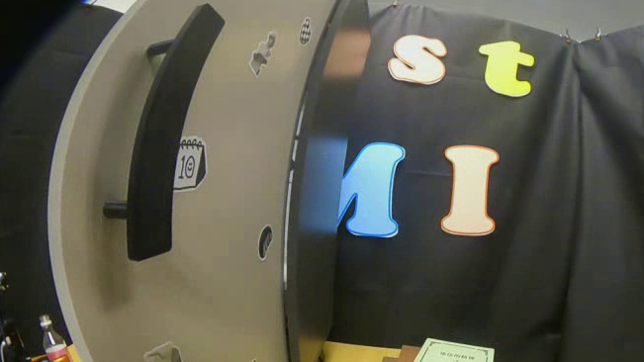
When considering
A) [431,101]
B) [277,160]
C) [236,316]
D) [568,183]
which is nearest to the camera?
[236,316]

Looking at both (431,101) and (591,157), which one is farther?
(431,101)

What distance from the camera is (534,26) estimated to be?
86.1 cm

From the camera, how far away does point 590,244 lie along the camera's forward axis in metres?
0.509

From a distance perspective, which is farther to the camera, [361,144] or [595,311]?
[361,144]

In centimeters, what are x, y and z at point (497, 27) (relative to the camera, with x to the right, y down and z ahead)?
(52.1, -66.5, 88.2)

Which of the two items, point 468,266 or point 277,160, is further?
point 468,266

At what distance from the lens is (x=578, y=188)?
611 millimetres

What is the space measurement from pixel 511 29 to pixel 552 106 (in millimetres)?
386

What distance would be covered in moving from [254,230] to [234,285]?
73 mm

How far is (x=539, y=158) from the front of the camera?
73.4cm

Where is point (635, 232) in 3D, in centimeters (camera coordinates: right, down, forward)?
(66.4, 8.5, 42.3)

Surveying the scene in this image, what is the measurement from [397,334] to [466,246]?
35.0cm

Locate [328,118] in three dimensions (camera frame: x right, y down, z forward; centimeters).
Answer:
(0.6, -11.8, 52.3)

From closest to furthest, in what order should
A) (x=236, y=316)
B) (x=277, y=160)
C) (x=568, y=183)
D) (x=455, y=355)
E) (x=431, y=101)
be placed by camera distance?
(x=236, y=316), (x=277, y=160), (x=455, y=355), (x=568, y=183), (x=431, y=101)

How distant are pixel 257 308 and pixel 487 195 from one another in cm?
68.6

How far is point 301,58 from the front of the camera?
394 millimetres

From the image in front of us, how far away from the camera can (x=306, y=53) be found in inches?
15.88

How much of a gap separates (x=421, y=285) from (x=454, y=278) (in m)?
0.094

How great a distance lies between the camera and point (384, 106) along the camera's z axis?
88.6cm

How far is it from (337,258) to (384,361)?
0.335 metres

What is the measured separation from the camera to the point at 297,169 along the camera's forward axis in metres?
0.432

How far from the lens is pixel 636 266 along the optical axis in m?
0.395
